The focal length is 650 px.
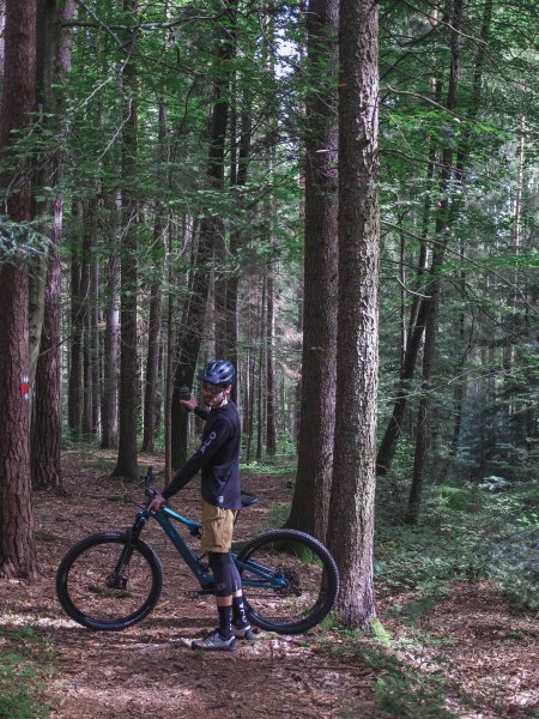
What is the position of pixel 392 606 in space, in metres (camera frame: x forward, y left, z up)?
(7.41, -1.40, -2.83)

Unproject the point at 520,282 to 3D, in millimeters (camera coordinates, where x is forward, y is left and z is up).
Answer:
(19750, -7655, 2357)

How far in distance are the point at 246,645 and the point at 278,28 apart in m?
6.42

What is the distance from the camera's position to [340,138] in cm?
552

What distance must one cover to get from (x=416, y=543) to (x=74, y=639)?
24.0ft

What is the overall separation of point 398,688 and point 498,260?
799 cm

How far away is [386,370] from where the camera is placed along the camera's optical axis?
1970 centimetres

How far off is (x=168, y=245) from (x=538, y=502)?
7.48 metres

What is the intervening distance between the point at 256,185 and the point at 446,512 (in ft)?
24.6

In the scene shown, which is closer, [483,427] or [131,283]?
[131,283]

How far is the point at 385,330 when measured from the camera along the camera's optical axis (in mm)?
20906

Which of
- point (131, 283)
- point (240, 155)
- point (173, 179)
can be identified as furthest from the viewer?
point (240, 155)

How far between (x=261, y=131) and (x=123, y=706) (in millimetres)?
7583

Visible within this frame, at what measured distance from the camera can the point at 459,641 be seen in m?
6.50

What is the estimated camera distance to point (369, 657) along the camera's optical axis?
4.82m

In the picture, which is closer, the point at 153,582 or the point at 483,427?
the point at 153,582

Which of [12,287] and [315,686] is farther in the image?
[12,287]

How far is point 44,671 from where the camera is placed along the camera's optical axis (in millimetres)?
4320

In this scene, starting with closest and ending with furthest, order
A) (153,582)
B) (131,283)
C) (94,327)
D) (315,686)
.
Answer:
(315,686) → (153,582) → (131,283) → (94,327)

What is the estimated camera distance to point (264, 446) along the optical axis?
1366 inches

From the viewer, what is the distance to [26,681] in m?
4.13

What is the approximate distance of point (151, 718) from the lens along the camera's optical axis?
388 centimetres

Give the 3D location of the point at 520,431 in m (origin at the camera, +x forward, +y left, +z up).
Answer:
(20.83, -8.07, -2.33)
